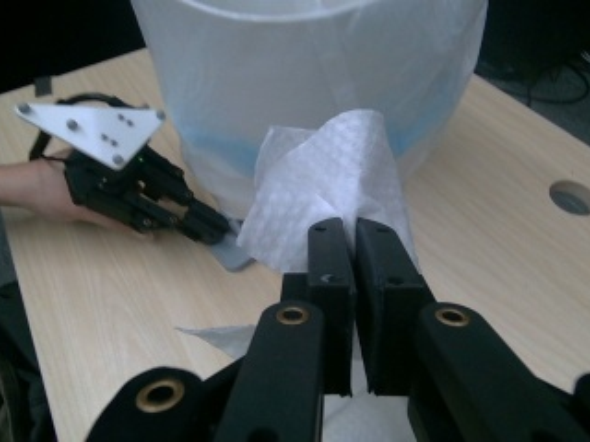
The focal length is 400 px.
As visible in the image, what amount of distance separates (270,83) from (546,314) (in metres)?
0.306

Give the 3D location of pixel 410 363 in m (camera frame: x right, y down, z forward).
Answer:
(0.022, 0.027, 0.076)

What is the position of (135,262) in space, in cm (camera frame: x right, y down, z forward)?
(-15.2, 4.0, 38.8)

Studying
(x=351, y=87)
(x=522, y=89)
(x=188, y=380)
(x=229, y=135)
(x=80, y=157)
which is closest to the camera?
(x=188, y=380)

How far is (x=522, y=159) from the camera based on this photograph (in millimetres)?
449

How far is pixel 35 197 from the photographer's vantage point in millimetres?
345

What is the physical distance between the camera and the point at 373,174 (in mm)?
128

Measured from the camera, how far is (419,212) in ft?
1.339

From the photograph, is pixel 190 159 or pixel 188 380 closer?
pixel 188 380

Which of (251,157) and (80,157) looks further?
(80,157)

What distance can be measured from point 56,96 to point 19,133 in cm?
7.7

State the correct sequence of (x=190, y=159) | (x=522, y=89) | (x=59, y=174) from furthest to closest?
1. (x=522, y=89)
2. (x=59, y=174)
3. (x=190, y=159)

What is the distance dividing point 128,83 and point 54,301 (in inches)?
12.89

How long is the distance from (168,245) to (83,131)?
5.95 inches

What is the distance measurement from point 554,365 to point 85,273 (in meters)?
0.415

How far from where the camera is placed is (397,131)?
0.240 m

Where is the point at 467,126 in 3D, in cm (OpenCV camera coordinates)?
(21.2, -11.7, 48.5)

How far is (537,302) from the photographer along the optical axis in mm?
343

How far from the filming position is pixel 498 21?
1.510 metres

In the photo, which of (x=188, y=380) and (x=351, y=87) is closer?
(x=188, y=380)

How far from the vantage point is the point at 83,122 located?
0.906 ft

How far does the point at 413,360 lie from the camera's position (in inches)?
2.94

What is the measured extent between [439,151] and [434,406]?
434 millimetres
